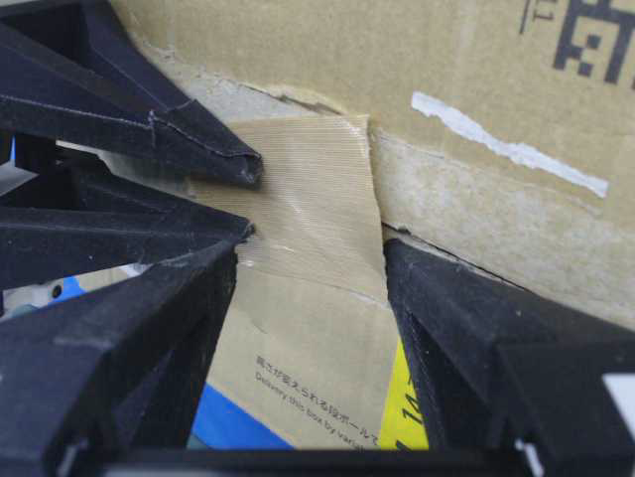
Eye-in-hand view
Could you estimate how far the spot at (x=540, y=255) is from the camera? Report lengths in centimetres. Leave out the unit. 13.2
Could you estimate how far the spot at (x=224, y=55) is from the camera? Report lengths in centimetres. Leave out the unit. 15.9
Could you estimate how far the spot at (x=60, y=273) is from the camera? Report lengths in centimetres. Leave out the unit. 14.2
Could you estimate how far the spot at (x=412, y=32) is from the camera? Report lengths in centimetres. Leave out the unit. 12.9
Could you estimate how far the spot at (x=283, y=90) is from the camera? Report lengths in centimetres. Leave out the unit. 15.3
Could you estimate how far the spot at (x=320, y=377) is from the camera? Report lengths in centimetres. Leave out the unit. 18.5
